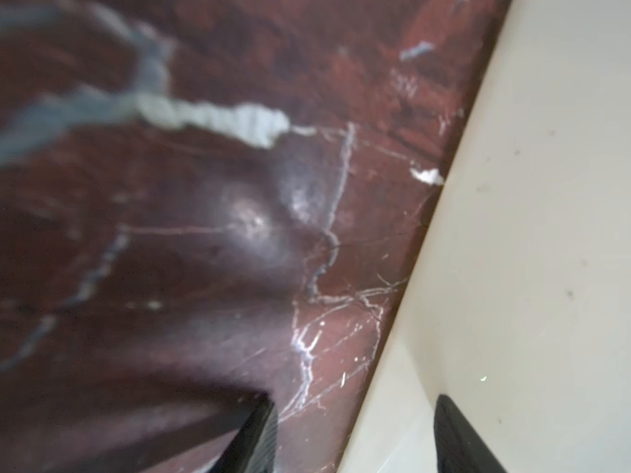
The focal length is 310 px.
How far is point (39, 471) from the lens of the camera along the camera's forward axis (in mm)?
66

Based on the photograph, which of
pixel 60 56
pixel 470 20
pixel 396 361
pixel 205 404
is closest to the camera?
pixel 60 56

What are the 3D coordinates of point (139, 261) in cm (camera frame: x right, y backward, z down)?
(-2.7, -5.3, 0.4)

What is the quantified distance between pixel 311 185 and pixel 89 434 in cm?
6.4

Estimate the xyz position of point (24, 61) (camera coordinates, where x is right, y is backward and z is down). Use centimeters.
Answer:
(-2.9, -3.5, -1.7)

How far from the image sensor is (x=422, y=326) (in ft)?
0.333

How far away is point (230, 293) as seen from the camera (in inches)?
2.59

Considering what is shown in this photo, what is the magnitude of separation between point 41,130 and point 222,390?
2.55 inches

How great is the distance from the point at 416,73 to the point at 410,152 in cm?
1.6

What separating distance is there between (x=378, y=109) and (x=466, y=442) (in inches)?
2.89

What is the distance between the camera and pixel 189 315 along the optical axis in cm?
6.4

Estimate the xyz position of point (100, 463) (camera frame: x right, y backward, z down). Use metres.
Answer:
(-0.046, -0.074, 0.046)

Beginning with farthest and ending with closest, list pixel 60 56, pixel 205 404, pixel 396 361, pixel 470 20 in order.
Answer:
1. pixel 396 361
2. pixel 205 404
3. pixel 470 20
4. pixel 60 56

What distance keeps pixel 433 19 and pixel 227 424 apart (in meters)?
0.106

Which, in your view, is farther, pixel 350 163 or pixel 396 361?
pixel 396 361

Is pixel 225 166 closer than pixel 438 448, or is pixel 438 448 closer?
pixel 225 166

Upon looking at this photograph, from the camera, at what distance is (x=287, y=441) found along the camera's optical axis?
0.395 ft

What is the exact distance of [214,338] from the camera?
70 millimetres

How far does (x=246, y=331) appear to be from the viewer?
0.245 feet

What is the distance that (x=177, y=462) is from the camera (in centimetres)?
8.9

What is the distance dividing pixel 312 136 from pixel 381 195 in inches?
1.00

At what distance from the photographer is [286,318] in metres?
0.079

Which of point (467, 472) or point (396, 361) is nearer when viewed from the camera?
point (467, 472)
